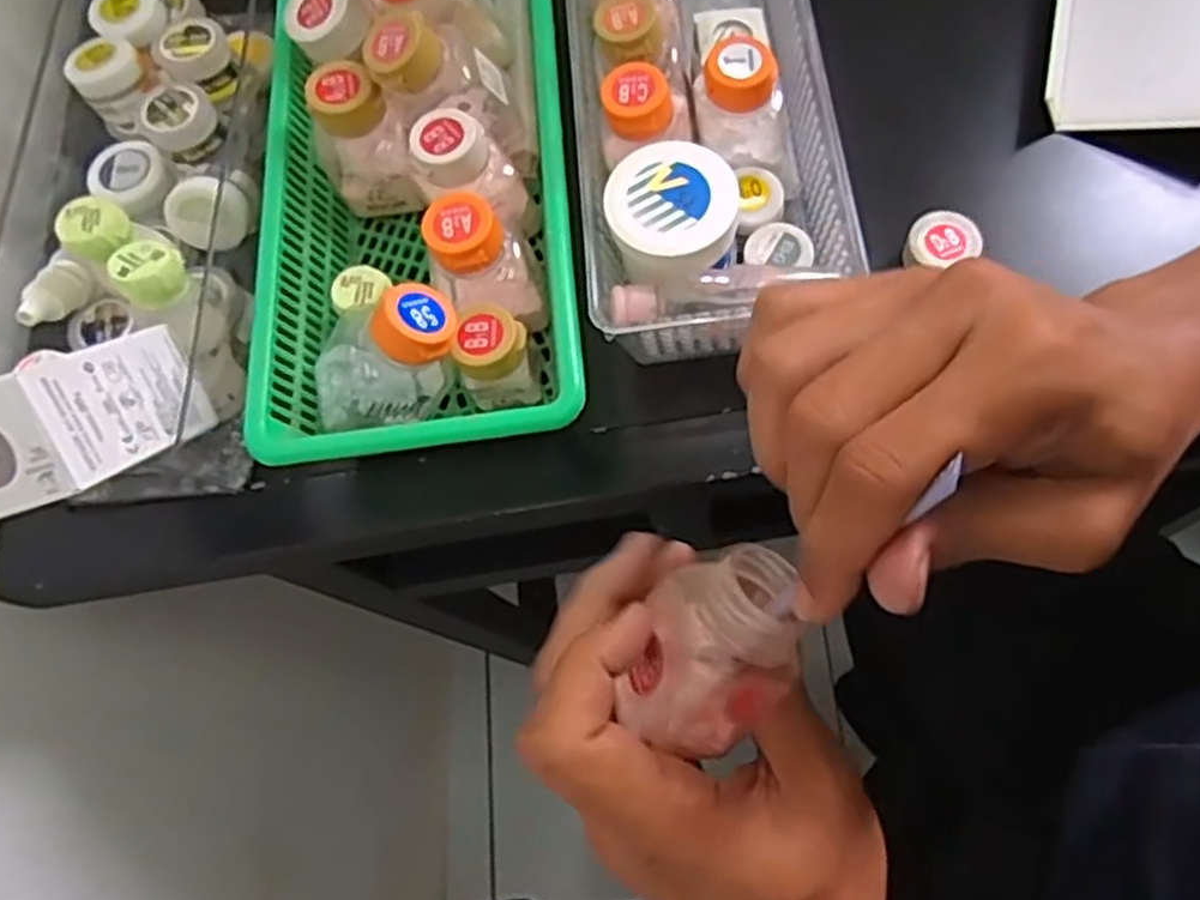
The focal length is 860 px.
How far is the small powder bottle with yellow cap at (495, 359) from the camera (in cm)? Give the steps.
Opposite edges: (494, 307), (494, 410)
True size ≈ 4.4 cm
Size in pixels = 410 − 307 = 103 px
Distance from the camera = focal length × true size / size in pixels = 860 × 4.4 / 103 = 36.7 cm
